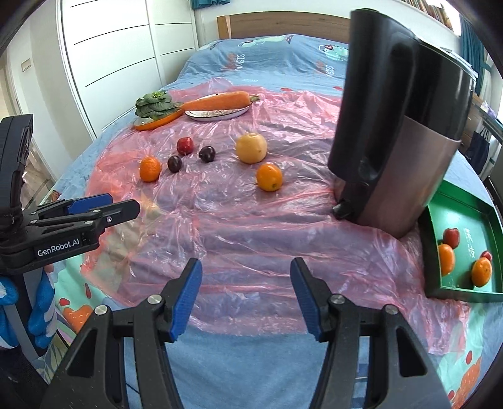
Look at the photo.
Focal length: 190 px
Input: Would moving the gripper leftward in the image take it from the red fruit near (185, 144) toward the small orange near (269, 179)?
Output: No.
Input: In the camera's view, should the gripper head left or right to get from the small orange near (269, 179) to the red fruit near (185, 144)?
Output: Left.
